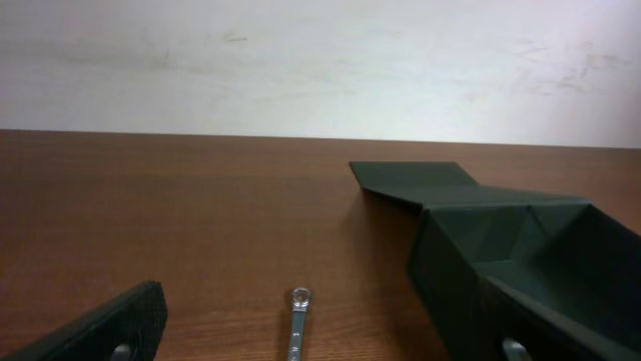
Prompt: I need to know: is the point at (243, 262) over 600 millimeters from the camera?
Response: No

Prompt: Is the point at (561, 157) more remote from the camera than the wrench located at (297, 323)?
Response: Yes

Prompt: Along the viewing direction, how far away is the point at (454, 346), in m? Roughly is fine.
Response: 0.26 meters

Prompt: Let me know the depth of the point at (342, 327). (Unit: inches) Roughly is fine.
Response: 11 inches

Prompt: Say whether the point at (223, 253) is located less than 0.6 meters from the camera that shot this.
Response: Yes

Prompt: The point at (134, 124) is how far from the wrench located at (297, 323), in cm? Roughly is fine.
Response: 49 centimeters

